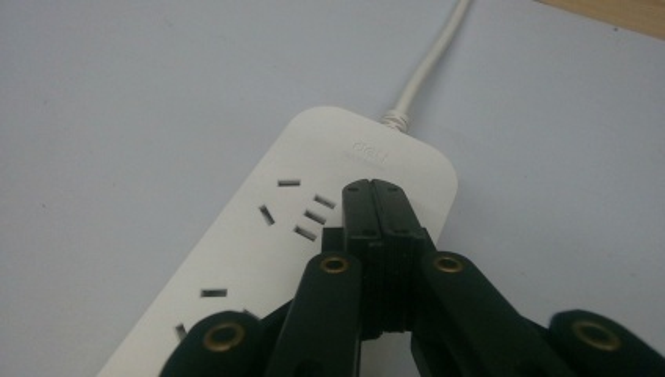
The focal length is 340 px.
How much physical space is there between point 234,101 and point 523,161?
14.9 cm

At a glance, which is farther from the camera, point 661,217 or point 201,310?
point 661,217

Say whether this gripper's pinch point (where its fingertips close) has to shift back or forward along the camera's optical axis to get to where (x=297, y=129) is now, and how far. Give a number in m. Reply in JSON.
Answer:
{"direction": "forward", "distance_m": 0.024}

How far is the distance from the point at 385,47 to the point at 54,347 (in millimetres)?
207

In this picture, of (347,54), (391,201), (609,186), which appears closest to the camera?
(391,201)

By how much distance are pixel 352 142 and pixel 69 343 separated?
12.7 cm

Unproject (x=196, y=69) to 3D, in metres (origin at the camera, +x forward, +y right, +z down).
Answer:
(0.188, -0.075, -0.065)

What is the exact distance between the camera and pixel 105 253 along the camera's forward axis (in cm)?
13.7

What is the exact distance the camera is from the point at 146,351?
3.74 inches

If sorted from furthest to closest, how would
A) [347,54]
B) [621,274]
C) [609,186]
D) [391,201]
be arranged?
[347,54] > [609,186] > [621,274] > [391,201]

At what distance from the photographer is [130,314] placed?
127mm

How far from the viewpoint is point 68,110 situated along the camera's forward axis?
0.172 m

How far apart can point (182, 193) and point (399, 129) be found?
0.330 feet

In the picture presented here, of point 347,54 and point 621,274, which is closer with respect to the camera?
point 621,274

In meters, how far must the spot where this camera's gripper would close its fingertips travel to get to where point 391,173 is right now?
0.023

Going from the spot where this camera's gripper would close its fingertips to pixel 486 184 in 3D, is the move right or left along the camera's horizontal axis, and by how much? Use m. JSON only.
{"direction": "right", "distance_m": 0.064}

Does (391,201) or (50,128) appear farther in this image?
(50,128)

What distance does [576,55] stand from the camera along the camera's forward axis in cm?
20.6

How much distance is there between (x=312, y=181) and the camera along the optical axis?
0.125 meters

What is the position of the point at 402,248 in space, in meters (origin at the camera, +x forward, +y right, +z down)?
(0.076, 0.016, 0.014)

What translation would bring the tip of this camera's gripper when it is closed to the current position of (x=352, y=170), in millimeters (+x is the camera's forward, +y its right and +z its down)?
(15, -1, -13)

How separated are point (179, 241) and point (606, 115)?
0.225 m

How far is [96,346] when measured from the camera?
4.78 inches

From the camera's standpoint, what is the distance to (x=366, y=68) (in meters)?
0.192

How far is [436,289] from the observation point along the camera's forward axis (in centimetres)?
6.3

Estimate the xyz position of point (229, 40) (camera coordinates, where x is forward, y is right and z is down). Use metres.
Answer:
(0.200, -0.060, -0.087)

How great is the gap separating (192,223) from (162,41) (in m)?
0.121
